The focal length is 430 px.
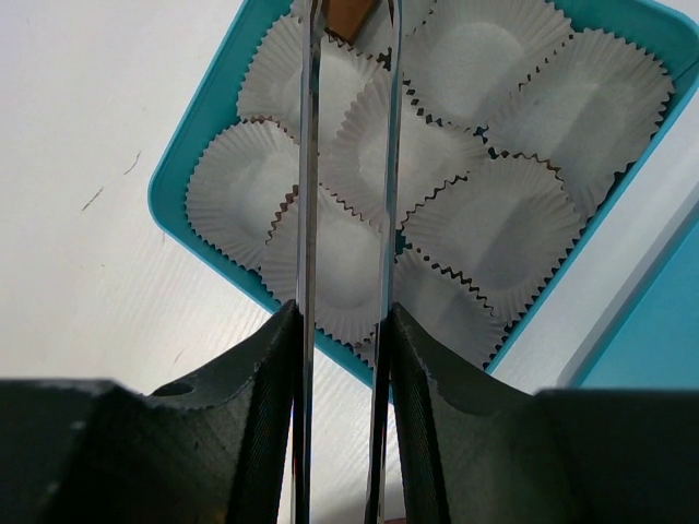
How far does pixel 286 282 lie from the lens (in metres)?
0.221

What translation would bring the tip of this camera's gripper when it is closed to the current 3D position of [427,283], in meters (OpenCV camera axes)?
(0.042, -0.007, 0.069)

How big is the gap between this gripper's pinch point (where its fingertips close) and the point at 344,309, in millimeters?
90

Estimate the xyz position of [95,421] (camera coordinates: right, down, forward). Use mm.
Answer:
(-21, 13, 35)

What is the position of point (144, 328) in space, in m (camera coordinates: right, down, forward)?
(-0.138, 0.044, 0.285)

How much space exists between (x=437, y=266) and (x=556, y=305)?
66 mm

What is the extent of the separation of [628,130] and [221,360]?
19.6cm

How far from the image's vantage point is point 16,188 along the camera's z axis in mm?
317

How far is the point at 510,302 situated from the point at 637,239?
0.072m

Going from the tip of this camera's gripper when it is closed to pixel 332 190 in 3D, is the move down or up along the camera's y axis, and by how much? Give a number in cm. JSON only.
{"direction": "up", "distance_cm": 5.4}

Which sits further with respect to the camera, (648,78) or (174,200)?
(174,200)

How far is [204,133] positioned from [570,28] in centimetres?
18.4

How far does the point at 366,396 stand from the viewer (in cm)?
24.2

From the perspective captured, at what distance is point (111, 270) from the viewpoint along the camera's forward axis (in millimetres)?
292

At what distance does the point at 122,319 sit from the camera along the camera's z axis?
29.0 cm

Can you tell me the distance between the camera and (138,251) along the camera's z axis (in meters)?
0.286

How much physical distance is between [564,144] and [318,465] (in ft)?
0.715

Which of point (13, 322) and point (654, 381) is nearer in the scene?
point (654, 381)

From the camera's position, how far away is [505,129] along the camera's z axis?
19.9cm

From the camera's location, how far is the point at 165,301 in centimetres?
28.0

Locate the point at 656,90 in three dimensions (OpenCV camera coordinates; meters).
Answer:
(0.129, -0.073, 0.179)

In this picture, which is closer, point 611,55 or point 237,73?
point 611,55

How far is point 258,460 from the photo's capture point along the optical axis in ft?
0.274

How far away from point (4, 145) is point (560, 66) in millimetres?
379

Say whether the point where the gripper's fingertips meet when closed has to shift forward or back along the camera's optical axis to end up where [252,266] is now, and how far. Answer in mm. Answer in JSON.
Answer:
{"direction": "forward", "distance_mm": 75}

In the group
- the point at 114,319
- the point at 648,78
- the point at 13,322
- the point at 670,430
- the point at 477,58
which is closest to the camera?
the point at 670,430

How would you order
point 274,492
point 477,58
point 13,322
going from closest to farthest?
point 274,492 → point 477,58 → point 13,322
